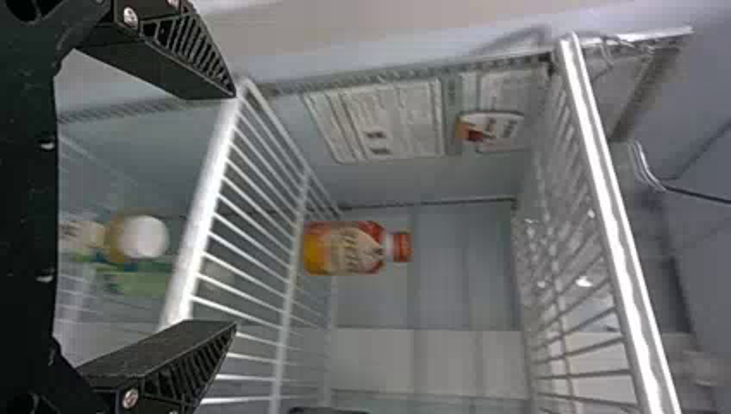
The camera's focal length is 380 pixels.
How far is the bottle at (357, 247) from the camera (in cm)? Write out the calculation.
Real size: about 12.9 cm
Edge pixels: (303, 250), (410, 245)
Size in pixels = sqrt((410 - 303)^2 + (250 - 245)^2) = 107 px
Distance from the camera = focal length * real size / size in pixels = 380 * 12.9 / 107 = 45.8 cm
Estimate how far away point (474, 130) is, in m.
0.41
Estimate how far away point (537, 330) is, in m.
0.45
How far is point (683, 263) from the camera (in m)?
0.47
